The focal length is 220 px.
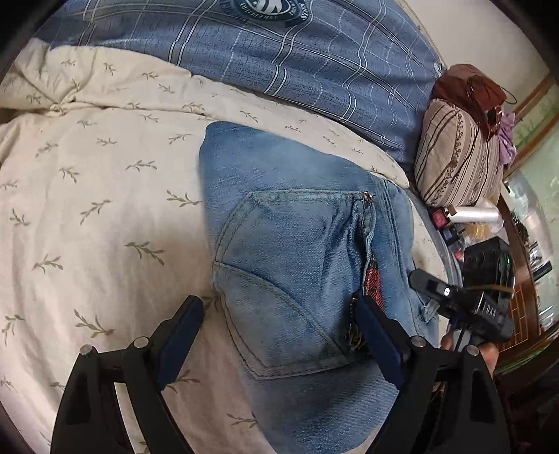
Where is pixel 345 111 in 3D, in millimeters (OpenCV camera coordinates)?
(130, -248, 345)

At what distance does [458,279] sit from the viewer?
51.5 centimetres

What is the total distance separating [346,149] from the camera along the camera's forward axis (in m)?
0.337

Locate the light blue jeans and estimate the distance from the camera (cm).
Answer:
[297,265], 11.2 cm

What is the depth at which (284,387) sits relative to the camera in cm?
8.9

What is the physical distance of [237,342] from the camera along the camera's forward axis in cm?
10.1

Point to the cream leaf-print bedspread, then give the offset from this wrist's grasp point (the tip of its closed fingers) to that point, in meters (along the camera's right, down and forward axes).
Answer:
(97,217), offset (-0.121, -0.050, -0.026)

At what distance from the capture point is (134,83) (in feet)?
0.546

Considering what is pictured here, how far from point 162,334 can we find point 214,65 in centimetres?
32.7

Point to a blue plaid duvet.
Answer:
(279, 52)

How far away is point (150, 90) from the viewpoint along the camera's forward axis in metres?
0.177

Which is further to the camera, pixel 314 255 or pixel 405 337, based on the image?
pixel 314 255

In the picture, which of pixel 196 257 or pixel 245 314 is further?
pixel 196 257

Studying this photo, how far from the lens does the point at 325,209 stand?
13.3cm

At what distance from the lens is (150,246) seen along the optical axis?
11.7 centimetres

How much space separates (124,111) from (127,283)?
193 mm

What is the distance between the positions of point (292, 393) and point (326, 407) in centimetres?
2.1

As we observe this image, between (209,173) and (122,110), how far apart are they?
0.159 metres

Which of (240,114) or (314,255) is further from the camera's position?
(240,114)

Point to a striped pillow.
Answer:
[458, 157]

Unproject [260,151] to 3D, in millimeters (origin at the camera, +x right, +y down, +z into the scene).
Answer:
(-12, -62, 141)

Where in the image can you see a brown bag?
(471, 87)
